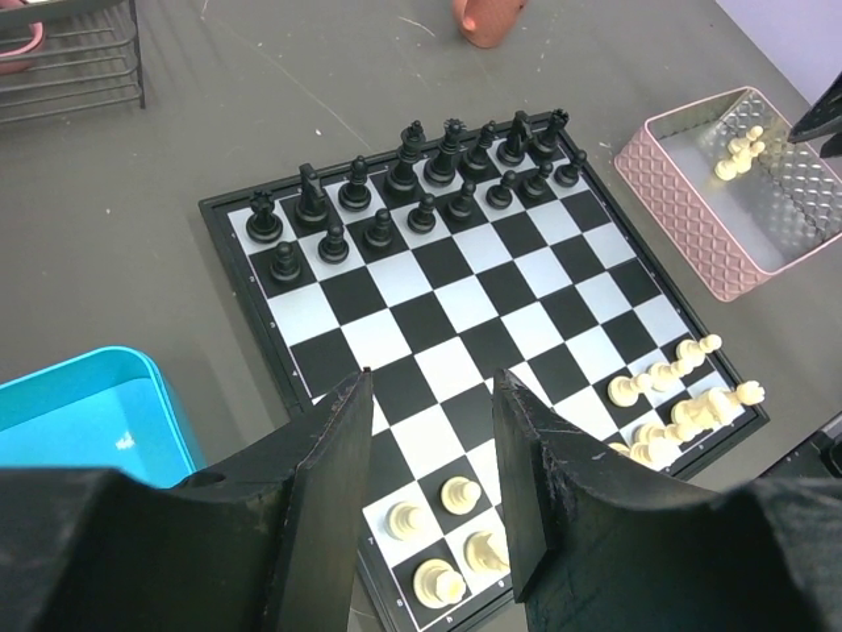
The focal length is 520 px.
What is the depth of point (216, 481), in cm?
7.1
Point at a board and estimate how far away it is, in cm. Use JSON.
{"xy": [545, 289], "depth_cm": 38.5}
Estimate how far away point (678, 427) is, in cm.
35.3
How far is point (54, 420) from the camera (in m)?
0.29
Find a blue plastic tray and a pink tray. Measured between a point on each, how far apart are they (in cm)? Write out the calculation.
Blue plastic tray: pixel (103, 407), depth ≈ 29.9 cm
Pink tray: pixel (765, 223), depth ≈ 50.2 cm
Difference in the image plane ≈ 54.4 cm
Depth difference = 50.2 − 29.9 = 20.3 cm
Straight-line distance = √(difference in the image plane² + depth difference²) = √(54.4² + 20.3²) = 58.1 cm
